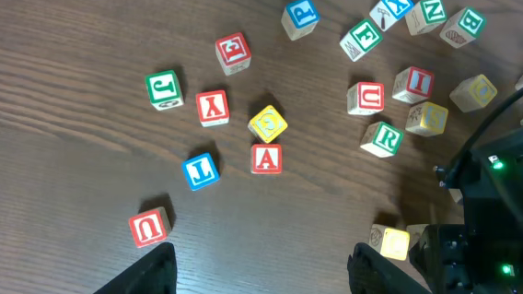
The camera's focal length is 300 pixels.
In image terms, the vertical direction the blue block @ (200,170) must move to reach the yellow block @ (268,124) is up.
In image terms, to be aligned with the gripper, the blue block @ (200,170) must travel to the right.
